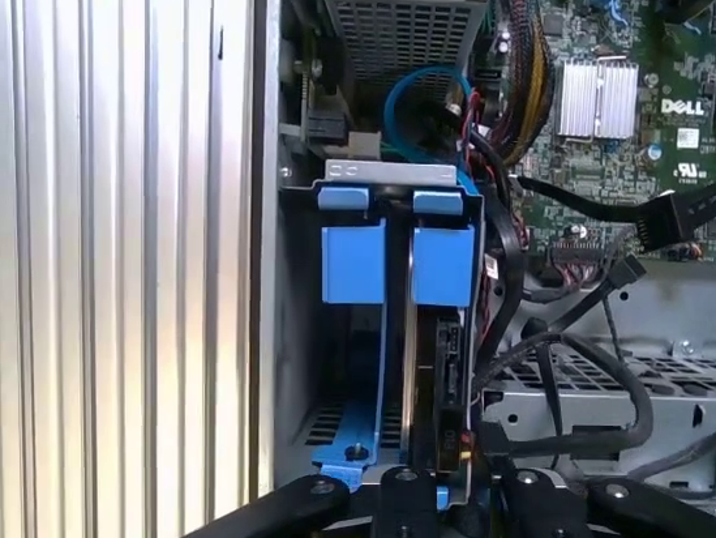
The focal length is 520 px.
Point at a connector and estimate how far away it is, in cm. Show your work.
Position in the image: (665, 226)
Edges: (637, 228), (686, 215)
Size in the image = sqrt((686 - 637)^2 + (228 - 215)^2) = 51 px
Actual size ≈ 1.4 cm
Depth = focal length * actual size / size in the image = 520 * 1.4 / 51 = 14.3 cm
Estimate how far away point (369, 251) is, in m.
0.17
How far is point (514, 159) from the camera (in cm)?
25.3
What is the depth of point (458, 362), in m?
0.19
